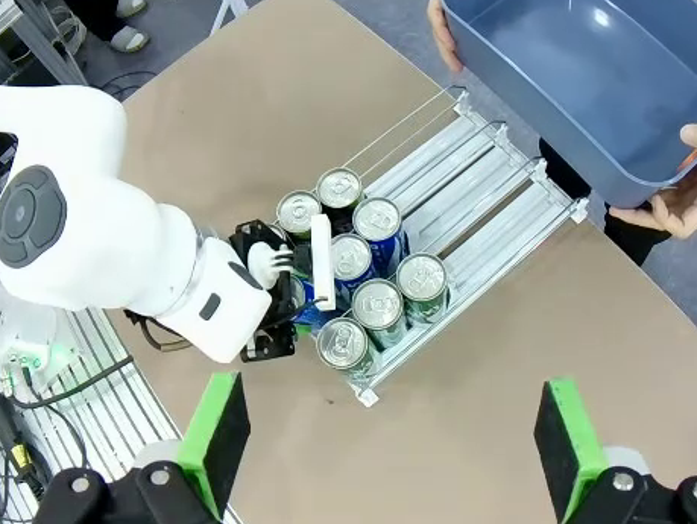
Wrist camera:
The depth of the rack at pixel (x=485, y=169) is 721 millimeters.
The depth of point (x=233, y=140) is 816 millimeters.
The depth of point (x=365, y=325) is 542 millimeters.
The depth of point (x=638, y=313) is 628 millimeters.
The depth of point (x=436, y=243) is 699 millimeters.
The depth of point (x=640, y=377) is 603 millimeters.
